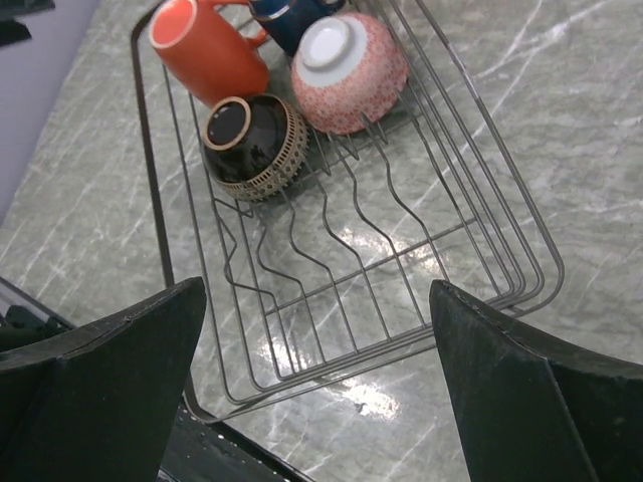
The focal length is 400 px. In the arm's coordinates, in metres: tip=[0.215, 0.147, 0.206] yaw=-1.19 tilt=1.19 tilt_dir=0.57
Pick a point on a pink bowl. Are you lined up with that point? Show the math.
Pink bowl: at (349, 74)
Spot straight below the gripper: (432, 319)
Error right in the picture ≈ -0.041 m
Error up in the picture ≈ 0.201 m
Picture right, in the arm's axes = (cos(yaw), sin(yaw)) = (cos(-1.19), sin(-1.19)) = (0.372, -0.928)
Picture up, in the arm's axes = (-sin(yaw), cos(yaw)) = (0.928, 0.372)
Move = error right · picture right + error up · picture up = -0.041 · (0.372, -0.928) + 0.201 · (0.928, 0.372) = (0.171, 0.113) m
Target = tip + move = (0.215, 0.147) + (0.171, 0.113) = (0.386, 0.260) m
Distance to move = √(0.171² + 0.113²) = 0.205 m
Lined up (within 0.02 m)? 0.205 ≥ 0.02, so no
